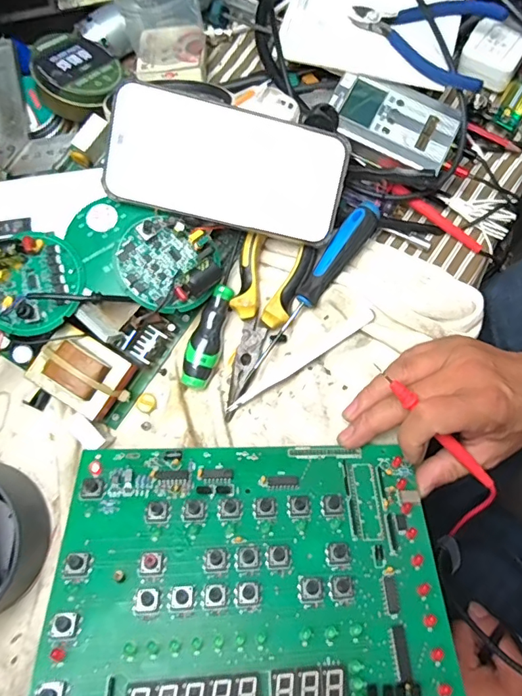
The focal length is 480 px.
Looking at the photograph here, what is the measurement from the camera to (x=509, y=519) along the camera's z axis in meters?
0.485

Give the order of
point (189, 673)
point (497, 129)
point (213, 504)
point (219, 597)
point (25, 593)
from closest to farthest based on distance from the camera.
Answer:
point (189, 673)
point (219, 597)
point (213, 504)
point (25, 593)
point (497, 129)

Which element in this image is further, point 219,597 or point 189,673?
point 219,597

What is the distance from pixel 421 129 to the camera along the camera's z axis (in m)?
0.374

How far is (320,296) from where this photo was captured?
14.36 inches

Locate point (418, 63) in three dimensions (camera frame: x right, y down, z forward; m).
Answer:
(0.124, -0.222, 0.369)

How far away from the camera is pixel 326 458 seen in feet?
1.075

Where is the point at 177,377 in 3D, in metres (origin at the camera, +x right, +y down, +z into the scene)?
(-0.061, 0.023, 0.371)

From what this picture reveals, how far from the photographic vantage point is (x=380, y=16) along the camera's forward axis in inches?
15.06

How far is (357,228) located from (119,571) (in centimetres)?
27.5

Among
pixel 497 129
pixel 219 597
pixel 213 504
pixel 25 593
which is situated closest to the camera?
pixel 219 597

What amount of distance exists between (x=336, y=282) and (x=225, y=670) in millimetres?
257

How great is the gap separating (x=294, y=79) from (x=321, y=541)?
14.57 inches

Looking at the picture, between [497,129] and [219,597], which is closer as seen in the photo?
[219,597]

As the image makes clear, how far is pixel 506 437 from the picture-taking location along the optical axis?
12.10 inches

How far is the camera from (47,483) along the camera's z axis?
1.227 ft

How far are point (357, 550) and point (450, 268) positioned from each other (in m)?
0.236

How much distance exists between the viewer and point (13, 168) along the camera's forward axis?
40.7cm

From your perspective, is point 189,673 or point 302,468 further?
point 302,468

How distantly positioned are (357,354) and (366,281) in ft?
0.189

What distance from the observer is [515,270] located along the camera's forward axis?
1.316ft

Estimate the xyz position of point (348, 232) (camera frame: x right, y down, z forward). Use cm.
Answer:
(6.7, -8.7, 36.1)

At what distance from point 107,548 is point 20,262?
199mm
